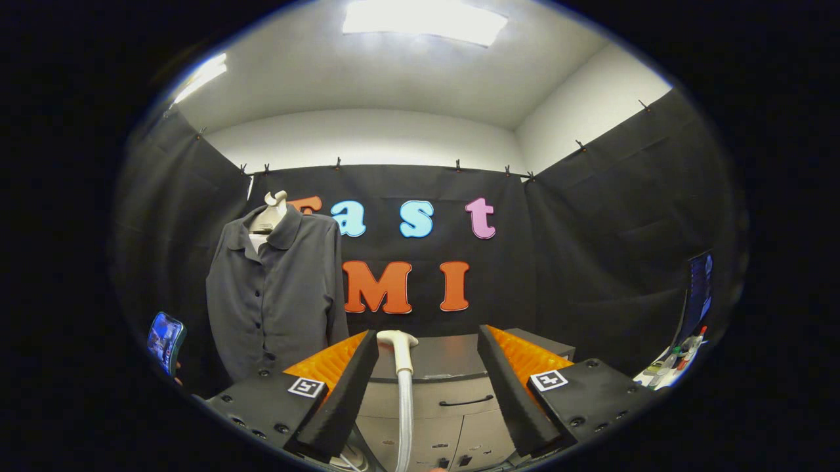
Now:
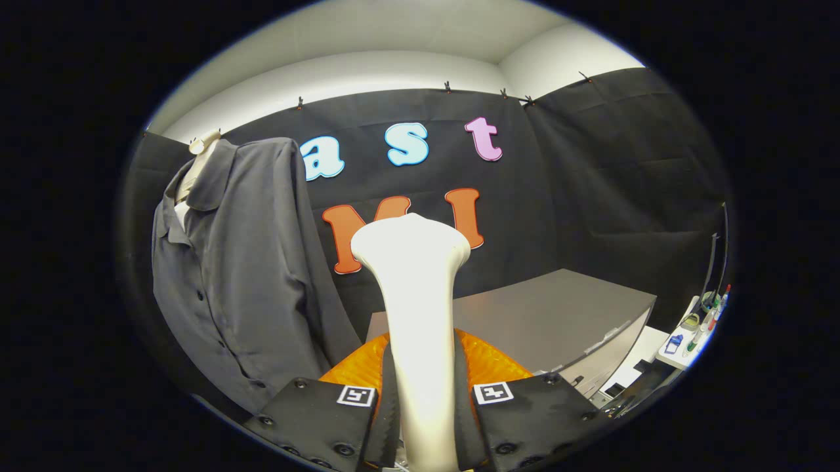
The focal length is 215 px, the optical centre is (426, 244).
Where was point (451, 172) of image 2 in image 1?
[448, 247]
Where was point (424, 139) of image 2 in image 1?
[430, 216]
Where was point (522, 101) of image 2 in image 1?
[524, 177]
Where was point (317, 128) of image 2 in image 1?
[349, 191]
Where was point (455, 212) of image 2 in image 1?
[446, 280]
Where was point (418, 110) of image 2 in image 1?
[430, 189]
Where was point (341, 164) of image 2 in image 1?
[363, 228]
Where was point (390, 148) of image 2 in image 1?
[402, 221]
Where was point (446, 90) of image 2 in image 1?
[456, 169]
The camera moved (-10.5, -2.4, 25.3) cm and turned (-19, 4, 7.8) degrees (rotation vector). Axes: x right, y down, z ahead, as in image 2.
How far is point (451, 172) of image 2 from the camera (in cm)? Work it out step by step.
Match in image 1: (448, 247)
Lens distortion: too large to triangulate
Estimated depth: about 100.7 cm
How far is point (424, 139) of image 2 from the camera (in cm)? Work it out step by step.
Match in image 1: (430, 216)
Lens distortion: too large to triangulate
Estimated depth: about 96.3 cm
